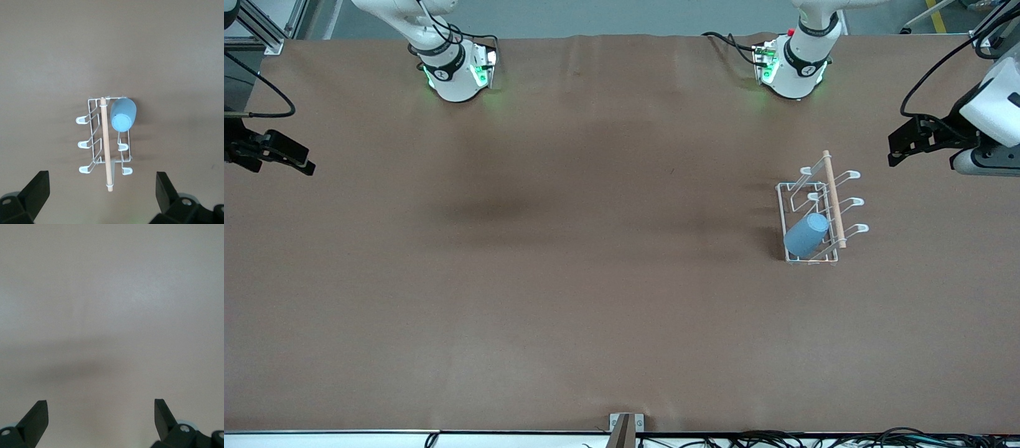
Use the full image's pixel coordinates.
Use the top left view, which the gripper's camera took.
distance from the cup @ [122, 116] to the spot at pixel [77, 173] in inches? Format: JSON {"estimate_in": 13.2}
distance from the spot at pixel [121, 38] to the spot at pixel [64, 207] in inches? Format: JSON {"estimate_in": 25.5}
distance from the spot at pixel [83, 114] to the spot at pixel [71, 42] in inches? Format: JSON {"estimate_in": 9.5}
